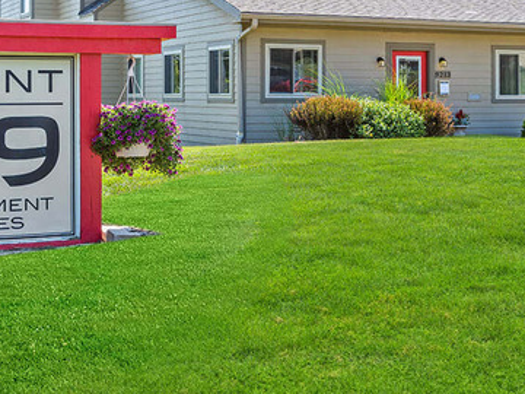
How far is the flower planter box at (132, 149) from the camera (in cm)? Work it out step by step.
Edges: (115, 152), (150, 150)
Real size: about 28.4 cm
Apparent size = sqrt((150 - 115)^2 + (152 - 150)^2) = 35 px
Focal length: about 830 px
Depth = focal length * real size / apparent size = 830 * 28.4 / 35 = 673.5 cm
